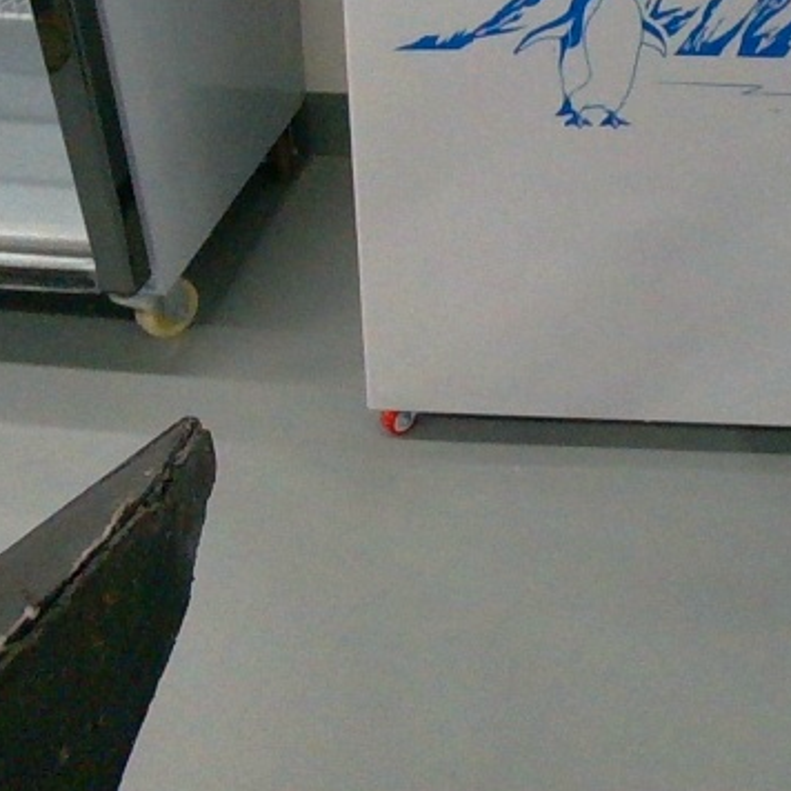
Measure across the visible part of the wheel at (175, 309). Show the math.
Real size ≈ 6.3 cm
Edge pixels: (145, 331), (196, 295)
Apparent size = √((196 − 145)² + (331 − 295)²) = 62 px
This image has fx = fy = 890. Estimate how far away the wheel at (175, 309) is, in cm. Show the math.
Distance = focal length × real size / apparent size = 890 × 6.3 / 62 = 90.4 cm
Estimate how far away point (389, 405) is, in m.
0.792
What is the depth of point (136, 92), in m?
0.740
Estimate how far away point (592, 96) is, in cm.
61.8
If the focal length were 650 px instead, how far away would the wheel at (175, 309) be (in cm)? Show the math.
Distance = focal length × real size / apparent size = 650 × 6.3 / 62 = 66.0 cm
